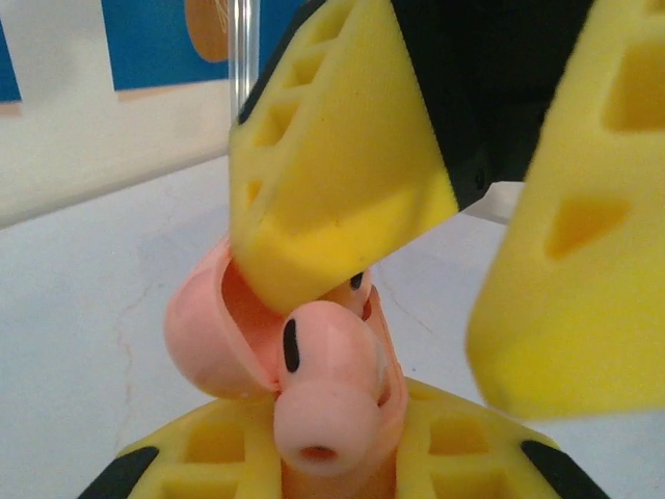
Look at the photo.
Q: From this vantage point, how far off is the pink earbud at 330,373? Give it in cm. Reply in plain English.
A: The z-distance from the camera to the pink earbud at 330,373 is 5.2 centimetres.
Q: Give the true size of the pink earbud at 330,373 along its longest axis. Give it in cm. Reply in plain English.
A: A ruler laid along the pink earbud at 330,373 would read about 2.3 centimetres.
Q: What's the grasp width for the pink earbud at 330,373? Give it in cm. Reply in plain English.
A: The real-world width of the pink earbud at 330,373 is close to 1.4 centimetres.
